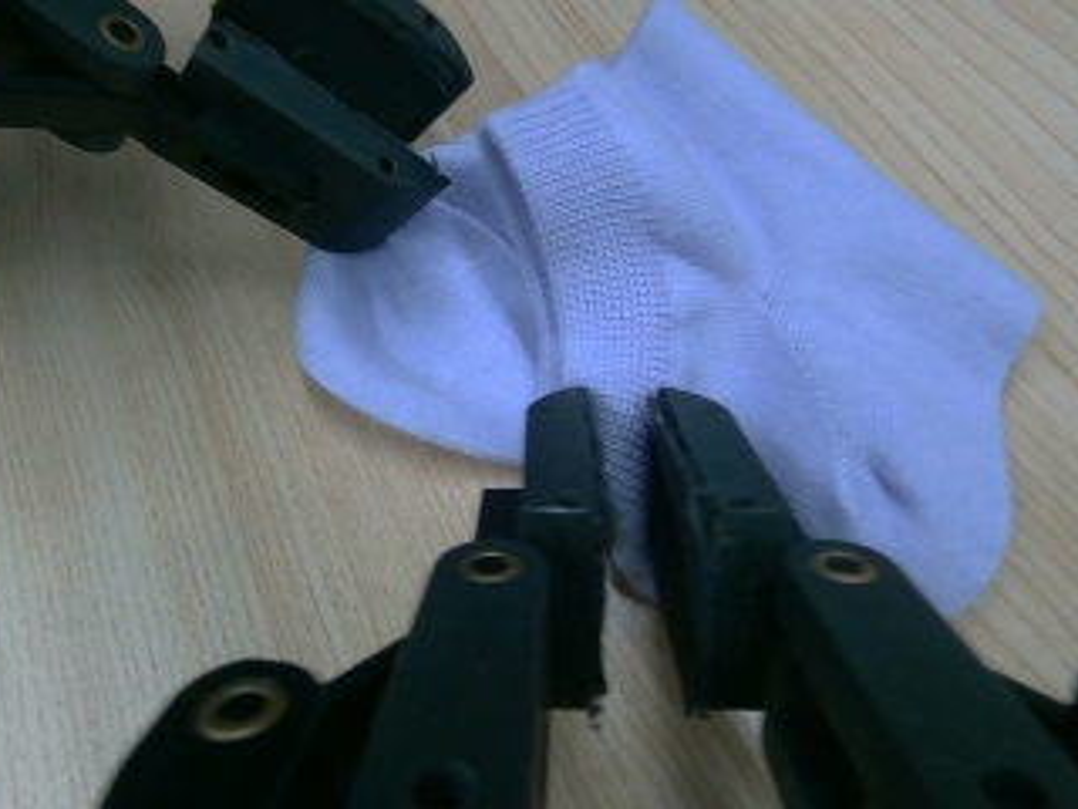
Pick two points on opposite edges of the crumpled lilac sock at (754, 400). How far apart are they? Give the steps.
Actual span ≈ 10.3 cm
Edge pixels: (441, 145), (981, 586)
Span in pixels = √((981 − 441)² + (586 − 145)²) = 697 px
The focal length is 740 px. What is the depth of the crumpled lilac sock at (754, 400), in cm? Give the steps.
Distance = focal length × actual span ÷ span in pixels = 740 × 10.3 ÷ 697 = 10.9 cm
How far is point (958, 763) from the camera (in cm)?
4.7
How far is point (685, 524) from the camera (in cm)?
7.7
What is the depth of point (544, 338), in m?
0.101
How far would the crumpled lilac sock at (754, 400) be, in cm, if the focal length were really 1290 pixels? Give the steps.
Distance = focal length × actual span ÷ span in pixels = 1290 × 10.3 ÷ 697 = 19.1 cm
